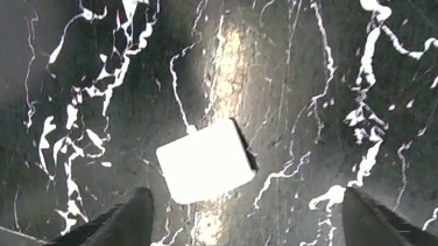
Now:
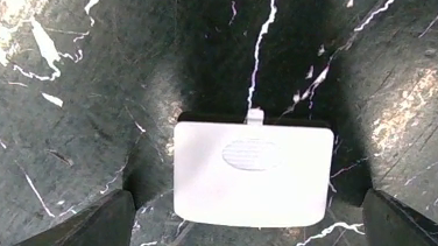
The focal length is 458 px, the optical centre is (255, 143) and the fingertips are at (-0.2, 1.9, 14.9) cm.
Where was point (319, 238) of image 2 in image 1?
[266, 190]
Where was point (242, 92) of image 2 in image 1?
[180, 120]
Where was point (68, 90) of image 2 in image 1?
[111, 156]
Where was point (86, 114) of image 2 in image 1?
[122, 165]
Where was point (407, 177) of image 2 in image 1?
[289, 127]
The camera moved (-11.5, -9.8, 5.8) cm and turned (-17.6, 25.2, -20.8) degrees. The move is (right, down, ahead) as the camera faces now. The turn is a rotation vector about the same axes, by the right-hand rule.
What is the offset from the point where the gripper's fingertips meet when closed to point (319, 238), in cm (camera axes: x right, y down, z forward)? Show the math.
Same point in image 1: (266, 190)
Lens distortion: small
Corrected for the turn = (266, 190) rotated by (17.6, -25.2, 20.8) degrees = (62, 7)
Parallax in x = 62 - 319 = -257 px
Pixels from centre = 62 - 255 = -193 px
Depth = (focal length × move right - pixels from centre × move ahead) / parallax = (458 × (-11.5) - (-193) × 5.8) / (-257) = (-5267 - (-1119.4)) / (-257) = -4147.6 / (-257) = 16.1 cm
Right of the camera = (x - centre x) × depth / focal length = (319 - 255) × 16.1 / 458 = 2.2 cm
Down from the camera = (y - centre y) × depth / focal length = (238 - 143) × 16.1 / 458 = 3.3 cm
From the fingertips = (right, down, depth) - fingertips = (2.2, 3.3, 16.1) - (-0.2, 1.9, 14.9) = (2.4, 1.4, 1.2) cm
Would closing now pinch that exact spot? no
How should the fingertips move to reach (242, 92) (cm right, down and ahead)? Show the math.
Same point in image 1: (180, 120)
Lens distortion: small
Corrected for the turn = (180, 120) rotated by (17.6, -25.2, 20.8) degrees = (-25, -125)
Parallax in x = -25 - 242 = -267 px
Pixels from centre = -25 - 255 = -280 px
Depth = (focal length × move right - pixels from centre × move ahead) / parallax = (458 × (-11.5) - (-280) × 5.8) / (-267) = (-5267 - (-1624)) / (-267) = -3643 / (-267) = 13.6 cm
Right of the camera = (x - centre x) × depth / focal length = (242 - 255) × 13.6 / 458 = -0.4 cm
Down from the camera = (y - centre y) × depth / focal length = (92 - 143) × 13.6 / 458 = -1.5 cm
From the fingertips = (right, down, depth) - fingertips = (-0.4, -1.5, 13.6) - (-0.2, 1.9, 14.9) = (-0.2, -3.4, -1.3) cm
Would closing now pinch that exact spot? no
